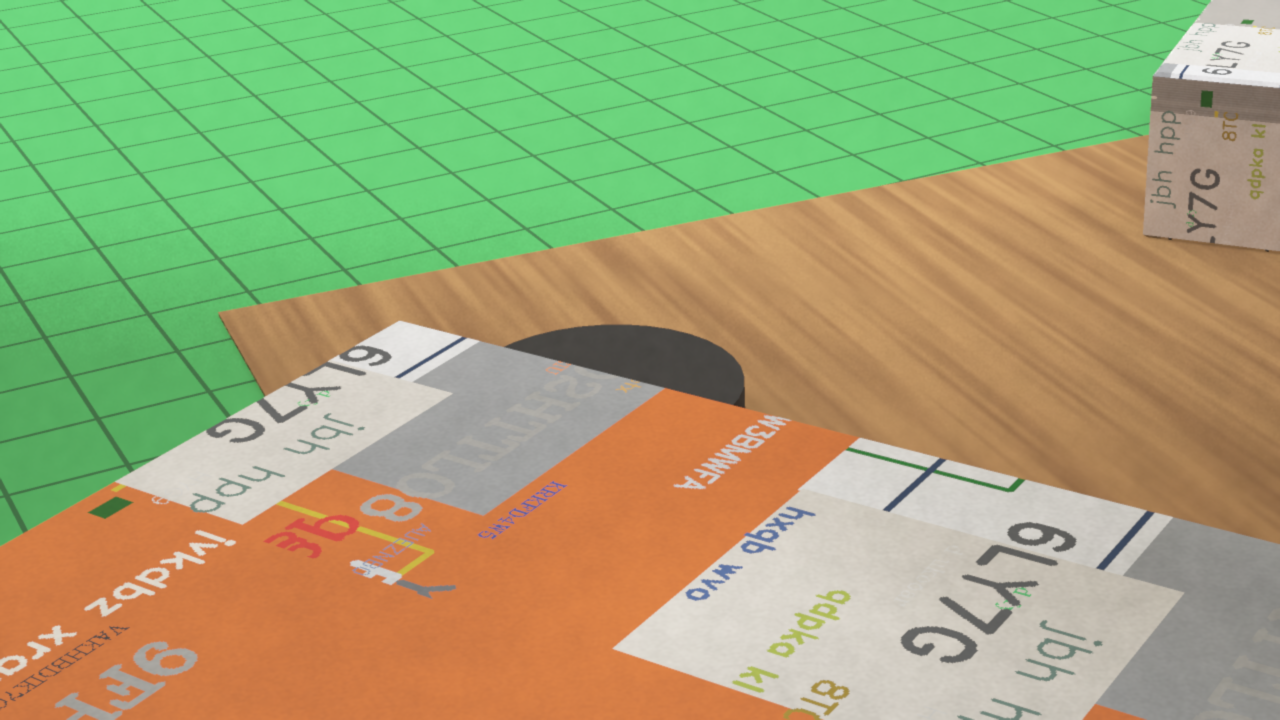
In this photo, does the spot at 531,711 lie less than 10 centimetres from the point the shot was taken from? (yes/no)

no

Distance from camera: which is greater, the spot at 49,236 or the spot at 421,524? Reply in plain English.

Probably the spot at 49,236.

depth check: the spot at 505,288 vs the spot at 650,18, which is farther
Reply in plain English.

I think the spot at 650,18.

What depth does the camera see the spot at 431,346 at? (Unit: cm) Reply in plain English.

I'd estimate 34.3 centimetres.

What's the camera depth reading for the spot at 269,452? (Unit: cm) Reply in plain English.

I'd estimate 31.2 centimetres.

